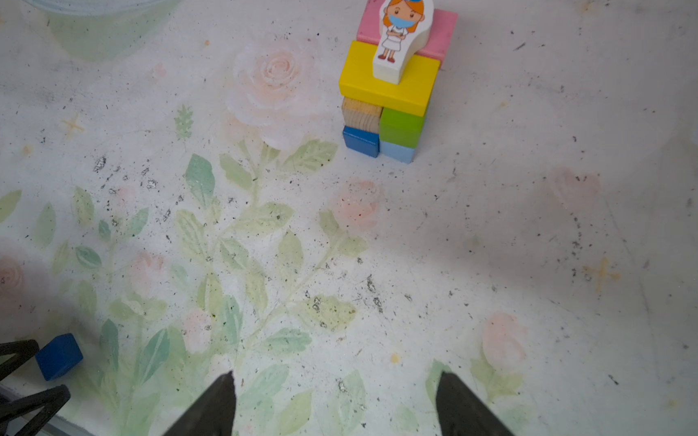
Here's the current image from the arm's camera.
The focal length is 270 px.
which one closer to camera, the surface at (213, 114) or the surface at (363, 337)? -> That's the surface at (363, 337).
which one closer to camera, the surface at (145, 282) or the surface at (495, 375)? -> That's the surface at (495, 375).
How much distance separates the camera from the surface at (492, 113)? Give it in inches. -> Approximately 9.8 in.
